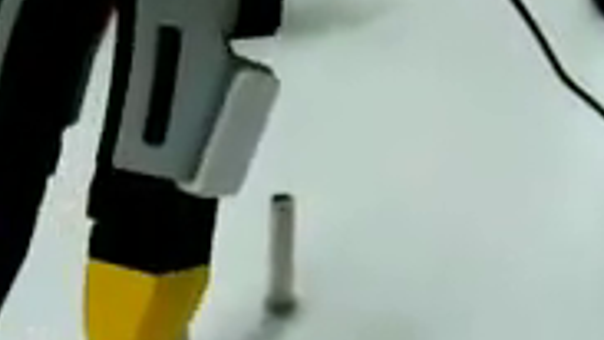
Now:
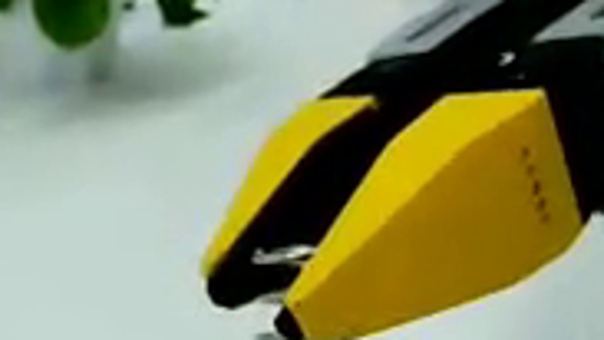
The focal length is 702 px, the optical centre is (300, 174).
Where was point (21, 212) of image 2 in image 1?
hidden
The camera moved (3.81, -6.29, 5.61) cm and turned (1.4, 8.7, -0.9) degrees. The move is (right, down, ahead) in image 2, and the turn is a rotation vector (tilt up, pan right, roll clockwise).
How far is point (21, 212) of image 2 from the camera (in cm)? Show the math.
Same point in image 1: hidden, so can't triangulate
Depth by eye ≈ 47.0 cm
